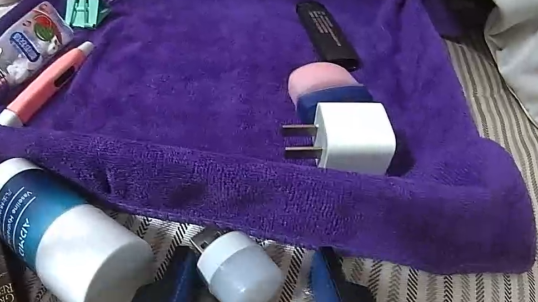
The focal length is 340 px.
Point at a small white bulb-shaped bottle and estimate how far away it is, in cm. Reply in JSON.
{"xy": [242, 280], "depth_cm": 10.4}
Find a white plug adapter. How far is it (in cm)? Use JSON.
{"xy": [353, 138], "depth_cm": 12.7}
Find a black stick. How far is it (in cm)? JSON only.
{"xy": [325, 30], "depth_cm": 20.3}
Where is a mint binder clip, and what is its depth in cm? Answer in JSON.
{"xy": [86, 10], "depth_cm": 23.1}
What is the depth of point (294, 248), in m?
0.129
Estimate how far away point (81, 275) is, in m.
0.088
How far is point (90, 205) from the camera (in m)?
0.111
